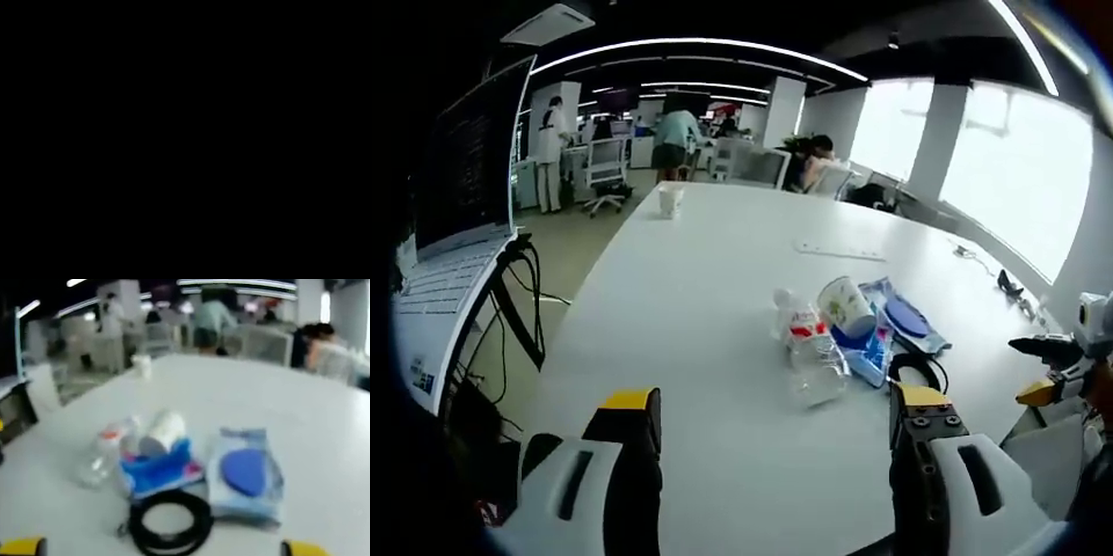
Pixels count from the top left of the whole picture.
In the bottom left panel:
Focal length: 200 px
### Tell me how far it is between pixel column 322, row 427 and the bottle at column 101, row 456. Answer in a sentence.
A string stretched from pixel column 322, row 427 to the bottle at column 101, row 456 would measure 0.535 metres.

### Depth to the bottle at column 101, row 456, please. Answer in a sentence.
The bottle at column 101, row 456 lies at roughly 0.320 metres from the camera.

### What is the distance between the camera and pixel column 322, row 427? Answer in a sentence.
Seen from the camera, pixel column 322, row 427 lies at a depth of 0.464 metres.

### Tell me the depth offset from pixel column 318, row 361 to pixel column 74, row 392. Answer in a sentence.
Along the viewing axis, pixel column 74, row 392 lies beyond pixel column 318, row 361 by 1.466 metres.

### If I'm looking through this camera, how far away is pixel column 210, row 492? Answer in a sentence.
Relative to the camera, pixel column 210, row 492 sits at a depth of 0.268 metres.

### In this picture, how far from the camera is pixel column 2, row 339? Answer in a sentence.
Pixel column 2, row 339 has a depth from the camera of 0.429 metres.

### does pixel column 138, row 475 sit closer to the lens than pixel column 44, row 366 does
True or false?
true

